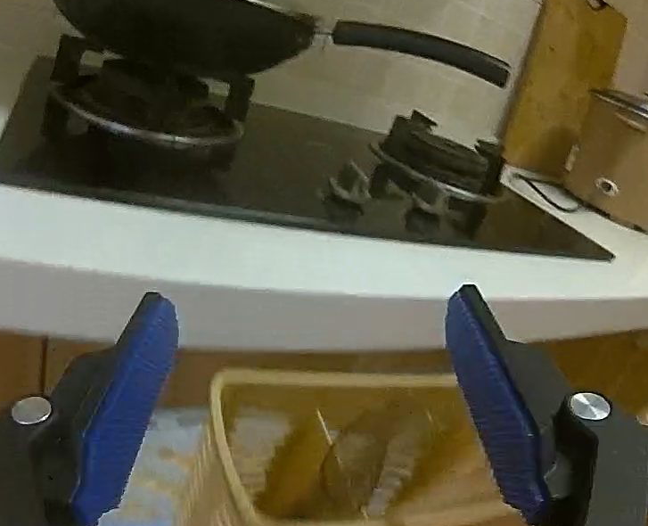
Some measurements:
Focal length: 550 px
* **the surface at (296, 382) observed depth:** 21.2 cm
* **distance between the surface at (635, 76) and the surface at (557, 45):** 39.6 cm
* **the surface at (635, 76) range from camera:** 126.3 cm
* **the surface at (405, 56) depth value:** 96.4 cm
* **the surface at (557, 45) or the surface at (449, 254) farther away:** the surface at (557, 45)
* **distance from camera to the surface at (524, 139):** 112.8 cm
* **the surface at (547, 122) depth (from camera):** 113.7 cm
